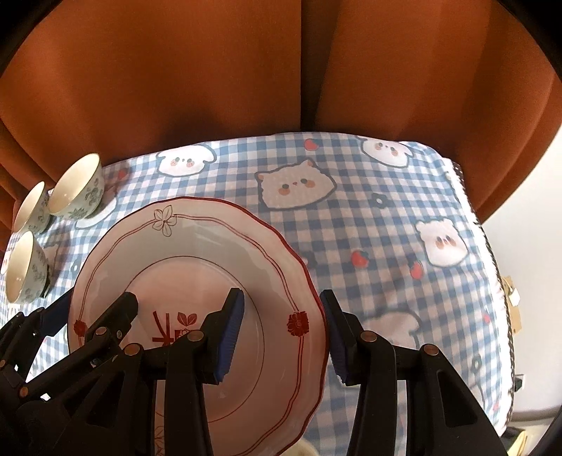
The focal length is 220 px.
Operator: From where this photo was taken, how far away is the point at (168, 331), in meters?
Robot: 0.125 m
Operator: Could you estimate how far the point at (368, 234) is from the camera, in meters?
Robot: 0.247 m
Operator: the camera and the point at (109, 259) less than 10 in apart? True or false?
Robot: true
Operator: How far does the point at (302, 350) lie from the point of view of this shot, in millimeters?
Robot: 92 mm
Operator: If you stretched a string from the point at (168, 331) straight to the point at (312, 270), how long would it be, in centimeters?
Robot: 15.2 cm
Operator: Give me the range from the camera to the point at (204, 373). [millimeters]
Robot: 63 mm
